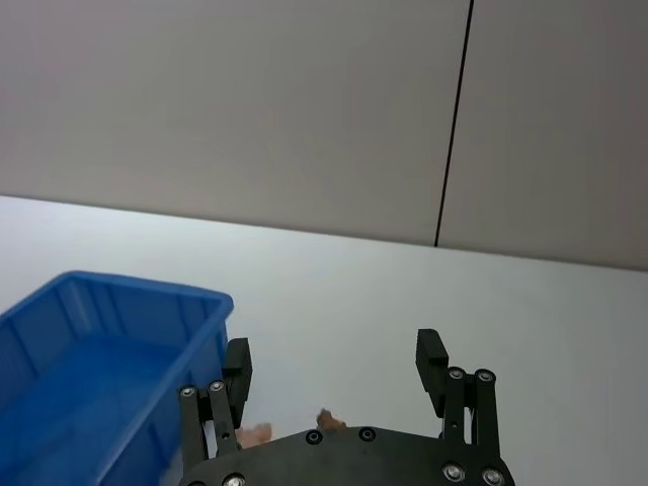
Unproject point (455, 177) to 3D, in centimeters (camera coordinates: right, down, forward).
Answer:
(17.5, -8.7, 52.3)

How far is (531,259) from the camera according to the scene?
1.772 feet

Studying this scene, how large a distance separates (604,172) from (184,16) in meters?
0.549

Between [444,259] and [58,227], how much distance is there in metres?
0.580

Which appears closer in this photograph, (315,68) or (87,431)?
(87,431)

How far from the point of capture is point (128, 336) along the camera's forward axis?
0.398 m

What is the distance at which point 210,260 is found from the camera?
538 millimetres

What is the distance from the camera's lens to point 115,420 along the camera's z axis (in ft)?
1.063

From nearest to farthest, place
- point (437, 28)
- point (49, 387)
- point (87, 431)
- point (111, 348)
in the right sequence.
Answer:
point (87, 431)
point (49, 387)
point (111, 348)
point (437, 28)

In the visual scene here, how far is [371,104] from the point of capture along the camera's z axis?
503 mm

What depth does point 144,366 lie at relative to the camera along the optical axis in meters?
0.371

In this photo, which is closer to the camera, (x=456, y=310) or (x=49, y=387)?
(x=49, y=387)

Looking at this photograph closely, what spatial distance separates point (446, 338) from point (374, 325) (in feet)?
0.247

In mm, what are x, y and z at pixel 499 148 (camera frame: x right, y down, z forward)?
(219, -117, 489)

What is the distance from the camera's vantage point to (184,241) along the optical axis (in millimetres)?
578

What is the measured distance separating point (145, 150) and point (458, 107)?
0.455 metres

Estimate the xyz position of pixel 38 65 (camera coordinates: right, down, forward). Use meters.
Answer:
(-0.411, -0.259, 0.574)

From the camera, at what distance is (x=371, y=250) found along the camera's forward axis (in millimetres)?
558

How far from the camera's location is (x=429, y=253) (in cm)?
55.0

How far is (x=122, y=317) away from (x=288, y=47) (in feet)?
1.202

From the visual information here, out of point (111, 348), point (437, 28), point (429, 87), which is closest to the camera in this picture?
point (111, 348)

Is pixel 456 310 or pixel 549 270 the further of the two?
pixel 549 270

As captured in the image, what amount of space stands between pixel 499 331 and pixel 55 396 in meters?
0.429
